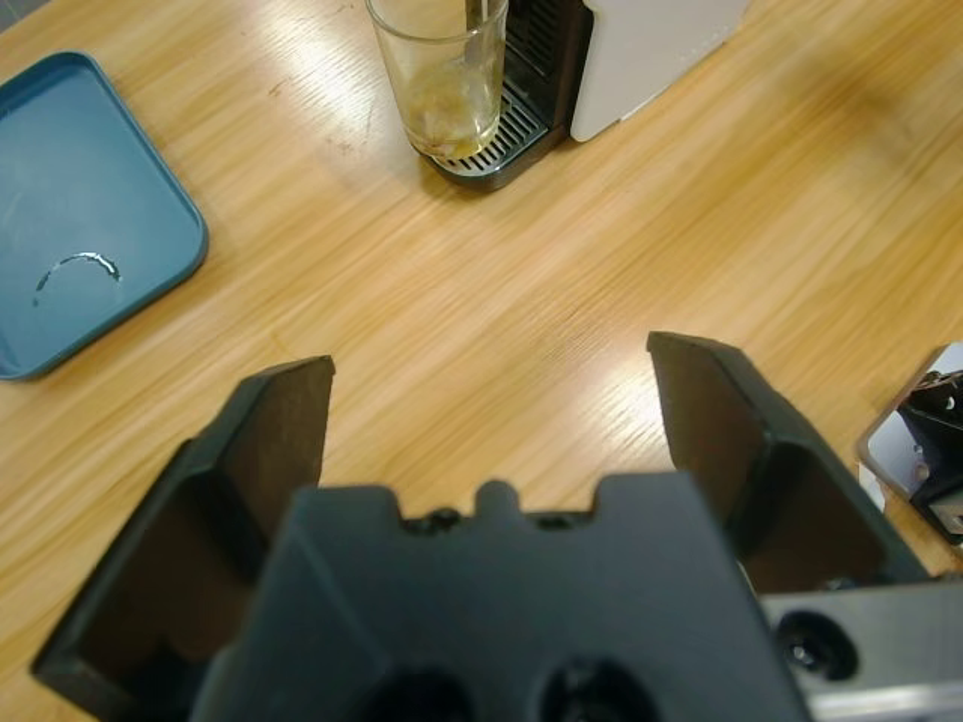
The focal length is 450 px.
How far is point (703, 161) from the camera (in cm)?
32.7
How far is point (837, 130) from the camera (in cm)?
33.7
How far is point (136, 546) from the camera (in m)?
0.061
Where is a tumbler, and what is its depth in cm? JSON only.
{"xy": [440, 68], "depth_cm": 22.8}
